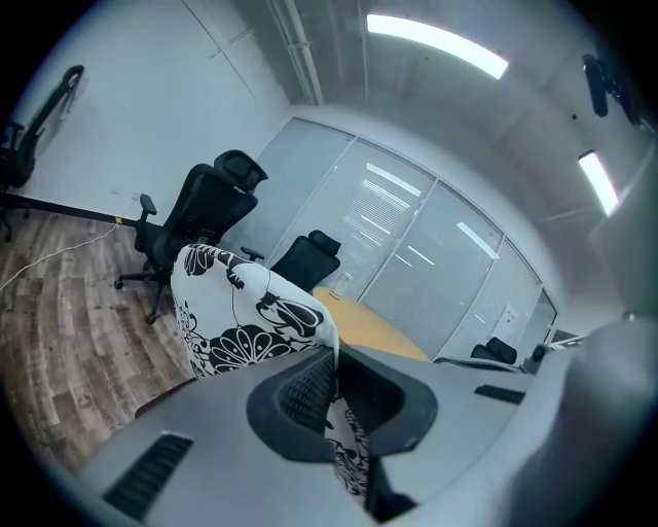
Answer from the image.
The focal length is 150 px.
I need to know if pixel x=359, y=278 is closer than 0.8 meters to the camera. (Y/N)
N
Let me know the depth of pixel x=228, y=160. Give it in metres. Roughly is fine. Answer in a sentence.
The distance from the camera to pixel x=228, y=160 is 0.6 meters.
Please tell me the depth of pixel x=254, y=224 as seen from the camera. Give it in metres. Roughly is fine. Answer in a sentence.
Pixel x=254, y=224 lies at roughly 1.8 meters from the camera.
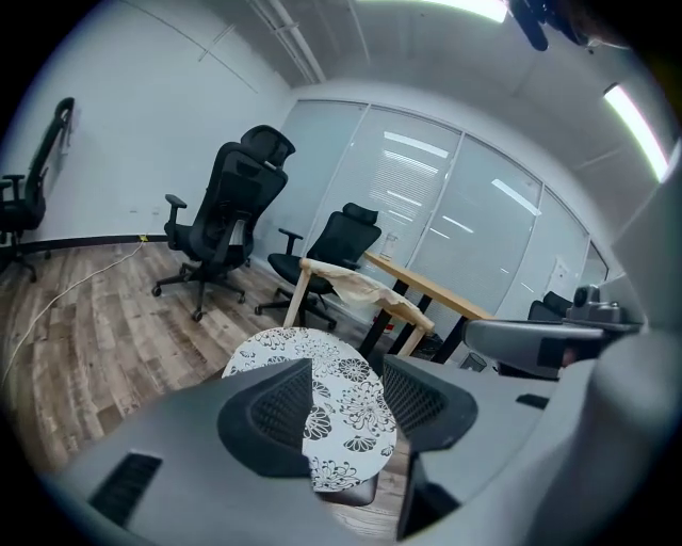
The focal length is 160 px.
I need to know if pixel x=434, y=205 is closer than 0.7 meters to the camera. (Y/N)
N
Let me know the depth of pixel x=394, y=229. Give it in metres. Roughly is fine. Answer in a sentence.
The distance from the camera to pixel x=394, y=229 is 1.5 meters.
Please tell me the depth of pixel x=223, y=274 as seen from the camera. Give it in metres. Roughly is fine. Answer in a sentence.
Pixel x=223, y=274 lies at roughly 1.2 meters from the camera.
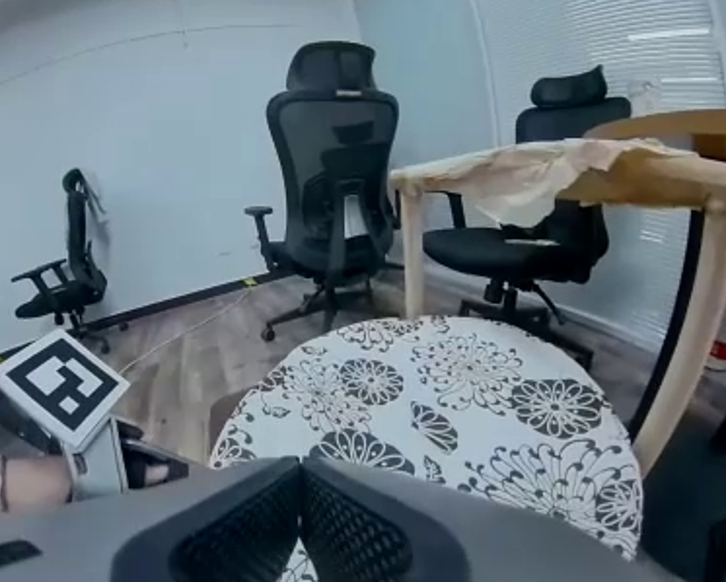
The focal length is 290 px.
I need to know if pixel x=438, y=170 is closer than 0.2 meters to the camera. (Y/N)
N
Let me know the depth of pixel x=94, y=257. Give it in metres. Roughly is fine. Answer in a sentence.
The distance from the camera to pixel x=94, y=257 is 1.6 meters.
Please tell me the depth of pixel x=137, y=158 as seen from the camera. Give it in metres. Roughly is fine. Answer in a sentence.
Pixel x=137, y=158 lies at roughly 1.6 meters from the camera.
